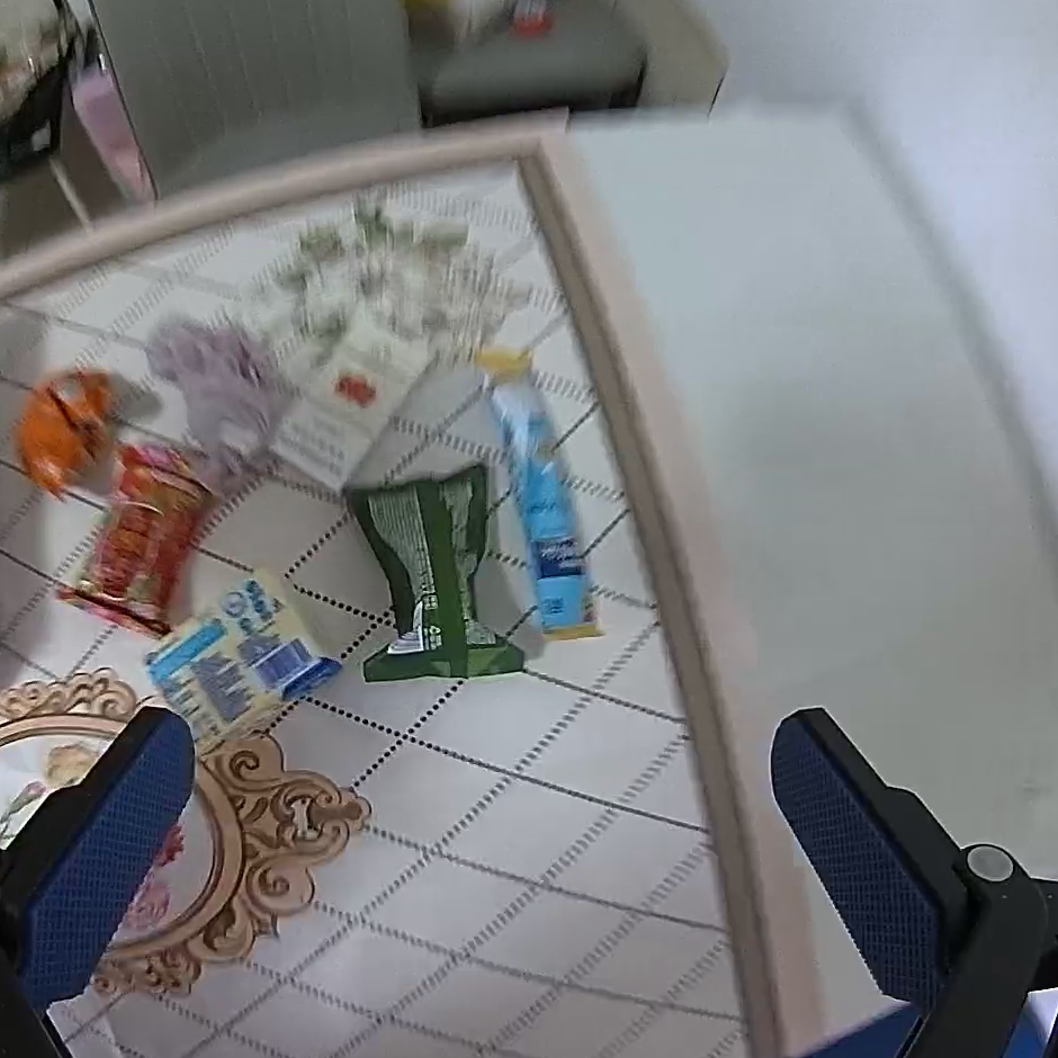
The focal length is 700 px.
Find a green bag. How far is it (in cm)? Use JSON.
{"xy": [435, 579], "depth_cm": 34.4}
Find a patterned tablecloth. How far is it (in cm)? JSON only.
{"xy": [489, 764], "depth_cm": 36.8}
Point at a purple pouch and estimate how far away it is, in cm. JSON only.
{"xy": [218, 376], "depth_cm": 42.5}
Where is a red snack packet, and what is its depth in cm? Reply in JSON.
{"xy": [145, 545], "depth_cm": 37.0}
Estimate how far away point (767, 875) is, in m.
0.349
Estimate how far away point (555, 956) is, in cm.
33.9
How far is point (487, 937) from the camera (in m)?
0.342
